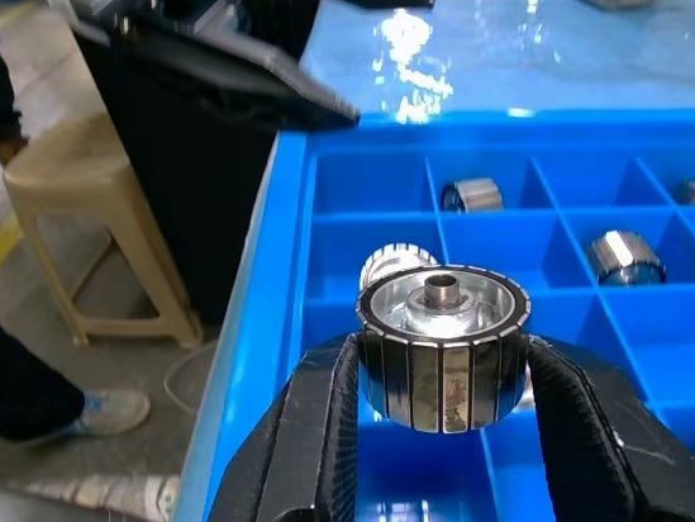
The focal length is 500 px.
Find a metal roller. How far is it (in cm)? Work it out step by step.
Location: (623, 260)
Edge pixels: (588, 258), (658, 258)
Size in the image = 658 − 588 = 70 px
Physical size ≈ 2.8 cm
Distance from the camera = focal length × physical size ÷ size in the image = 500 × 2.8 ÷ 70 = 20.0 cm
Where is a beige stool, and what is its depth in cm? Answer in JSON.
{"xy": [74, 169], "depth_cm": 93.3}
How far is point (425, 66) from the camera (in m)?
0.445
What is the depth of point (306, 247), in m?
0.195
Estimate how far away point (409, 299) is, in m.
0.105
